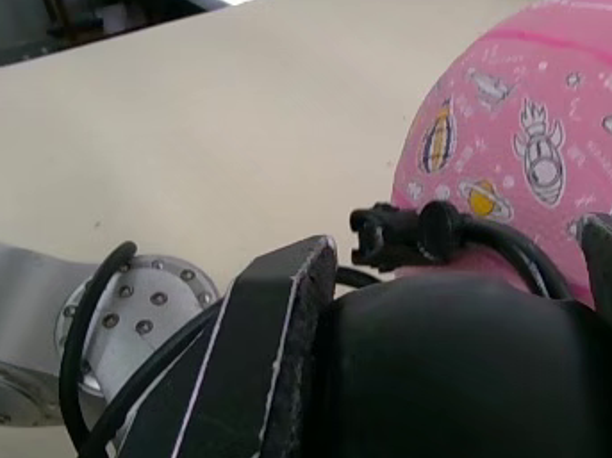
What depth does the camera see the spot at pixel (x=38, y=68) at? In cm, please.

Close to 76.0 cm.

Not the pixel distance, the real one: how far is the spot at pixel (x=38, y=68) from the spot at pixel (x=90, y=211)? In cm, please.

Straight line: 33.5 cm.

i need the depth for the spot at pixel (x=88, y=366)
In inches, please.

Maybe 9.7 in.

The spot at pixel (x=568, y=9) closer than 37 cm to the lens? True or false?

true

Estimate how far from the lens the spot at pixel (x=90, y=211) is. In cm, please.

The spot at pixel (x=90, y=211) sits about 49.6 cm away.

